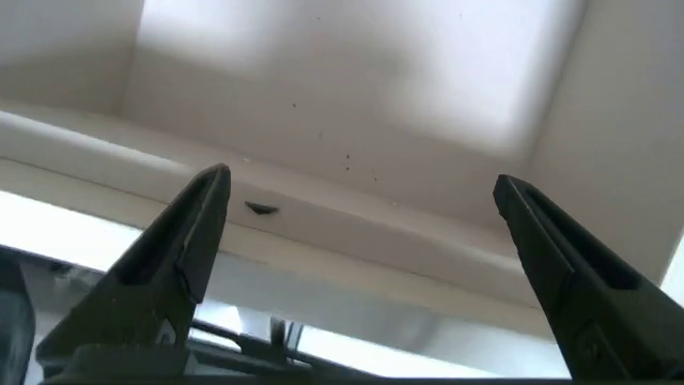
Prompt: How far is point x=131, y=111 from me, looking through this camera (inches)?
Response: ~10.5 in

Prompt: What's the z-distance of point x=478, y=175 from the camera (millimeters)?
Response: ~285 mm

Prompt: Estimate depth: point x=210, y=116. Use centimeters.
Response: ~27.6 cm

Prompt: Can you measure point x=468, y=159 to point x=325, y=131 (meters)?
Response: ~0.118 m

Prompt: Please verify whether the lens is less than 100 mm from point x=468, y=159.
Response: nope

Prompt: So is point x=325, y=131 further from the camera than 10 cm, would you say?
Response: yep

